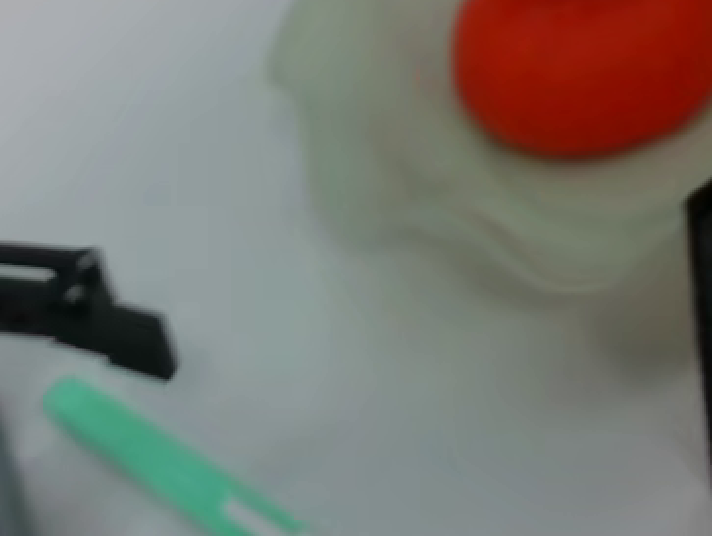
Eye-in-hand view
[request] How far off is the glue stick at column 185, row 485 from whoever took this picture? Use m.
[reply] In camera coordinates, the glue stick at column 185, row 485 has a depth of 0.35 m.
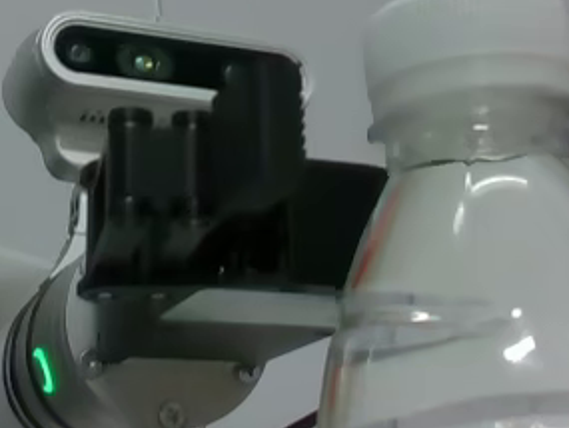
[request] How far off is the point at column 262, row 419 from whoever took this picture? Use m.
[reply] In camera coordinates, the point at column 262, row 419 has a depth of 0.85 m.
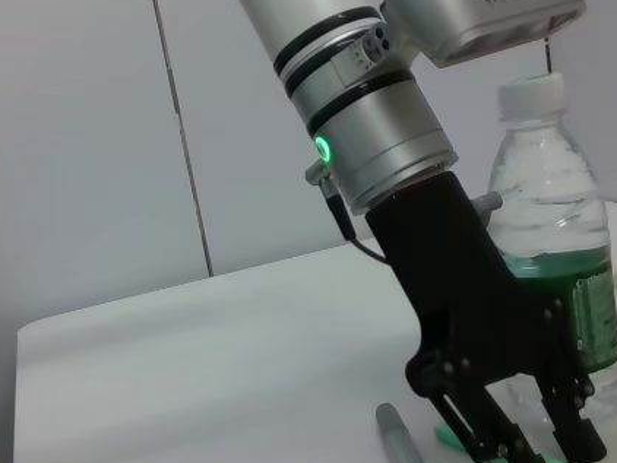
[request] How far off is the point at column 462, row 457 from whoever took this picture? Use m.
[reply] In camera coordinates, the point at column 462, row 457 has a depth of 0.45 m.
